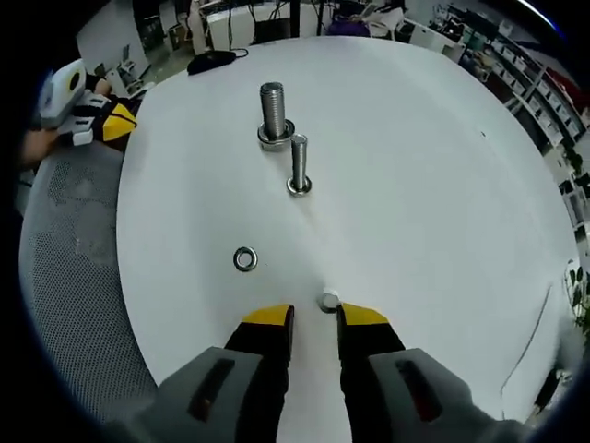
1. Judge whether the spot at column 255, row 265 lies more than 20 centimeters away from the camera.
no
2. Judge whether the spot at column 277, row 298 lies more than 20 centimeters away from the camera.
no
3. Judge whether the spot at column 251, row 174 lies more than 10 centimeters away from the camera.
yes
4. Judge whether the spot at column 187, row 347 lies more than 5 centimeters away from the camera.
yes
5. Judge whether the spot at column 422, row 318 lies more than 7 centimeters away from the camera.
yes
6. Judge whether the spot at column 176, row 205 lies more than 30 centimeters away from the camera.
no
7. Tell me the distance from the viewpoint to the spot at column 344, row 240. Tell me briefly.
It's roughly 14.9 centimeters from the lens.
